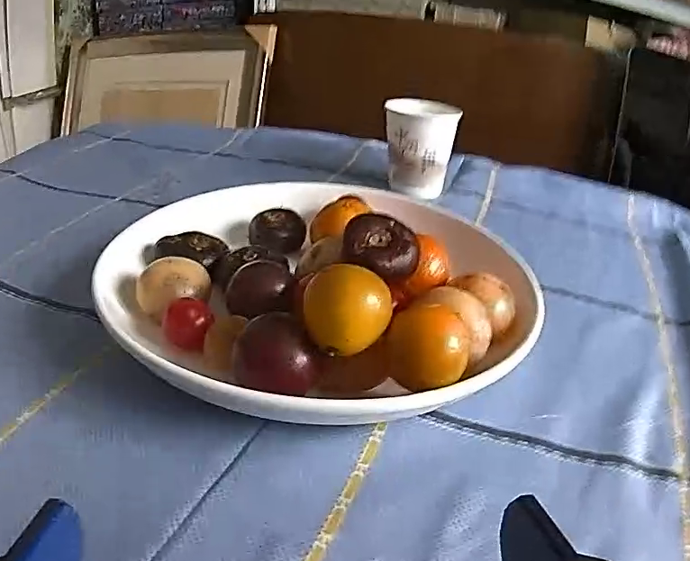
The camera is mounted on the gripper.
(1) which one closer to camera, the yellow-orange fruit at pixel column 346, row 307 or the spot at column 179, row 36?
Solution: The yellow-orange fruit at pixel column 346, row 307.
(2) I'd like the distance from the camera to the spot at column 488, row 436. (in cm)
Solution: 25.3 centimetres.
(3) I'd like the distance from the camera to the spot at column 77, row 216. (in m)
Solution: 0.451 metres.
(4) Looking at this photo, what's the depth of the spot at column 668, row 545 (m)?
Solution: 0.196 metres.
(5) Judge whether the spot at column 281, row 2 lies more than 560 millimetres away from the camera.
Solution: Yep.
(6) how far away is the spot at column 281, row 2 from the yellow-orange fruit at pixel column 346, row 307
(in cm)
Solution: 137.7 centimetres.
